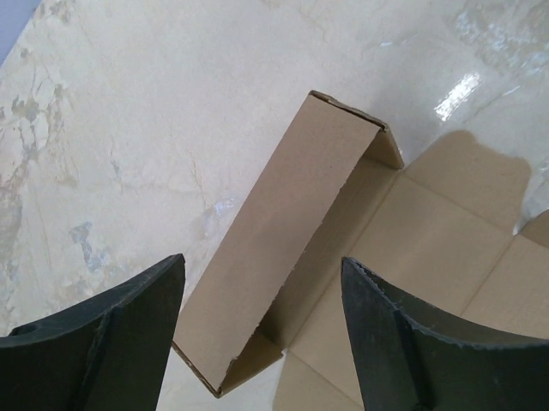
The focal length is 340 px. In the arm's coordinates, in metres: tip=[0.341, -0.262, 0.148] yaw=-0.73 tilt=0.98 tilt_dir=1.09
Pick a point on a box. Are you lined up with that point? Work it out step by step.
Box: at (430, 224)
Spot straight below the gripper: (290, 258)
Error right in the picture ≈ 0.079 m
Error up in the picture ≈ 0.021 m
Picture right, in the arm's axes = (cos(yaw), sin(yaw)) = (cos(-0.73), sin(-0.73)) = (0.745, -0.667)
Picture up, in the arm's axes = (-sin(yaw), cos(yaw)) = (0.667, 0.745)
Move = error right × picture right + error up × picture up = 0.079 × (0.745, -0.667) + 0.021 × (0.667, 0.745) = (0.073, -0.037) m
New position = tip + move = (0.341, -0.262) + (0.073, -0.037) = (0.414, -0.299) m
Length of the move = √(0.073² + (-0.037)²) = 0.082 m
Lined up (within 0.02 m)? 0.082 ≥ 0.02, so no
